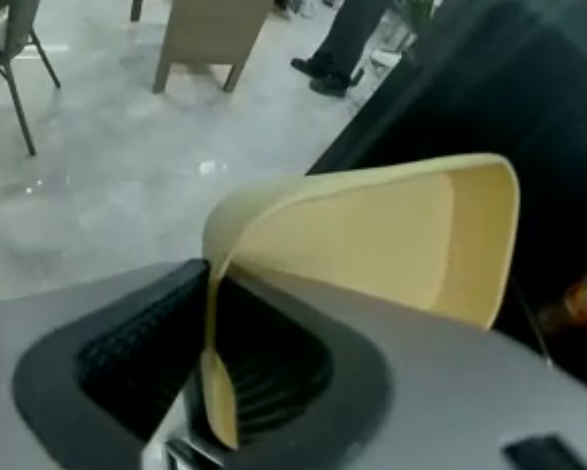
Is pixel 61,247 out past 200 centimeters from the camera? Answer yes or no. No
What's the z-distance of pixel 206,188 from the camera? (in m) 1.183 meters
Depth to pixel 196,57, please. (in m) 1.145 meters
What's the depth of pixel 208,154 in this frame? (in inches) 49.5 inches
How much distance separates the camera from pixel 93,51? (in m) 1.163 meters
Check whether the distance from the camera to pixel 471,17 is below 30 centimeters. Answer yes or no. Yes
